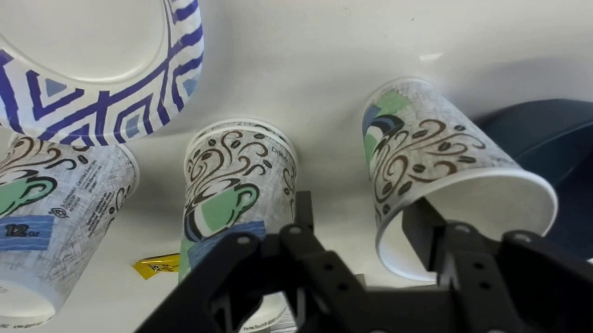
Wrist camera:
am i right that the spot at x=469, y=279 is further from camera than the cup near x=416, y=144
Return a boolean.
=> false
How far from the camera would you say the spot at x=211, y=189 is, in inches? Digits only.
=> 8.6
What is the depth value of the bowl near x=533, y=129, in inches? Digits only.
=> 8.9
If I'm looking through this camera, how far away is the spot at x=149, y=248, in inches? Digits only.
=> 14.1
